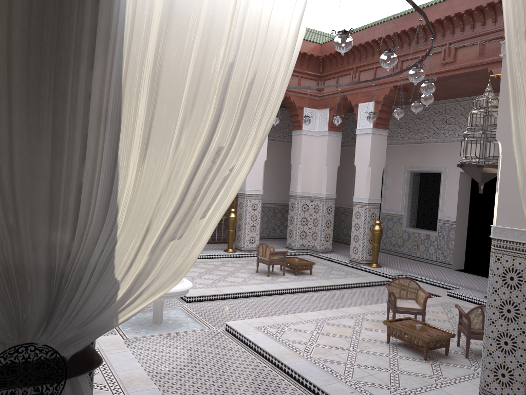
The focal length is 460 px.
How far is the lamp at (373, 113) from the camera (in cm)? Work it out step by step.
Edge pixels: (373, 82), (372, 123)
Real size ≈ 32.8 cm
Size in pixels = √((373 - 372)² + (123 - 82)²) = 41 px
Distance from the camera = focal length · real size / size in pixels = 460 · 32.8 / 41 = 368.0 cm
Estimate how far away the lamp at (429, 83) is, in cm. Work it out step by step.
Edge pixels: (433, 52), (422, 97)
Real size ≈ 25.1 cm
Size in pixels = √((433 - 422)² + (97 - 52)²) = 46 px
Distance from the camera = focal length · real size / size in pixels = 460 · 25.1 / 46 = 251.0 cm
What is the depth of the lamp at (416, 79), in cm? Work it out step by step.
Edge pixels: (418, 65), (415, 114)
Real size ≈ 33.7 cm
Size in pixels = √((418 - 415)² + (114 - 65)²) = 49 px
Distance from the camera = focal length · real size / size in pixels = 460 · 33.7 / 49 = 316.4 cm
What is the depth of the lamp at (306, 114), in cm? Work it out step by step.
Edge pixels: (308, 90), (307, 125)
Real size ≈ 32.5 cm
Size in pixels = √((308 - 307)² + (125 - 90)²) = 35 px
Distance from the camera = focal length · real size / size in pixels = 460 · 32.5 / 35 = 427.1 cm
